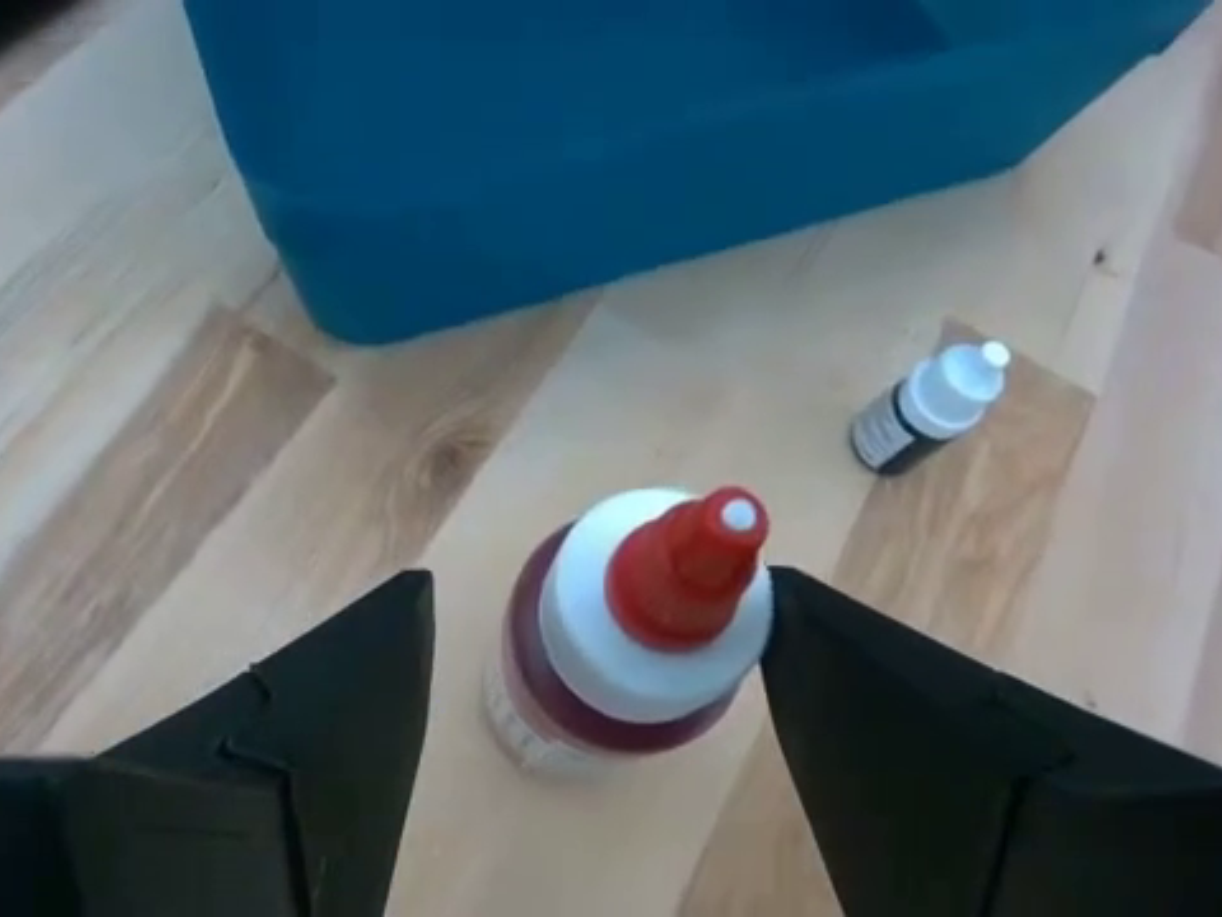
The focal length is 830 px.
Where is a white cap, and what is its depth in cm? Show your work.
Position in the image: (955, 385)
Opposite edges: (915, 426), (999, 342)
Size in pixels = sqrt((999 - 915)^2 + (426 - 342)^2) = 119 px
Actual size: about 2.6 cm
Distance = focal length * actual size / size in pixels = 830 * 2.6 / 119 = 18.1 cm
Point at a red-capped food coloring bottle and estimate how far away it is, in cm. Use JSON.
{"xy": [637, 620], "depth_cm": 9.5}
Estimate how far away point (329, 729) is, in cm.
6.8
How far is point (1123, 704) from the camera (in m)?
0.200
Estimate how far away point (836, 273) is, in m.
0.241
